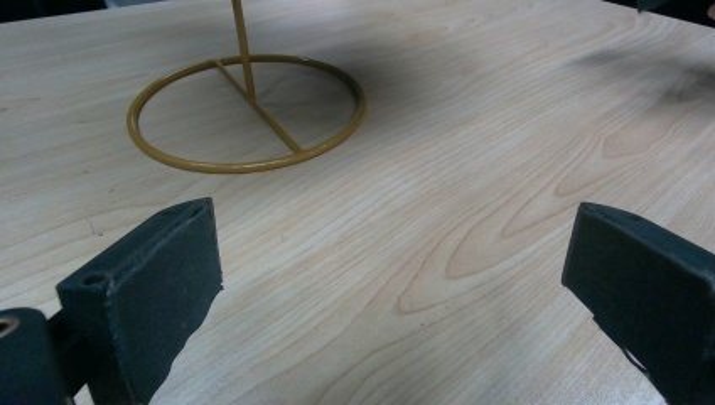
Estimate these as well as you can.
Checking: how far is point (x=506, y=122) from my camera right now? Approximately 25.3cm.
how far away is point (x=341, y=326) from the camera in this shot Close to 13.8cm.
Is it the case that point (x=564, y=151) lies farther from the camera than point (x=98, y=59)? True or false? false
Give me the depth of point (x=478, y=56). Depth: 34.0cm.
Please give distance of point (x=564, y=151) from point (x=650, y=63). Somewhere around 20.8cm.
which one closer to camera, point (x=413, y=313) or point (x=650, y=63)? I'd say point (x=413, y=313).
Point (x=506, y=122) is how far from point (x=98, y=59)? About 33.9cm, straight-line.
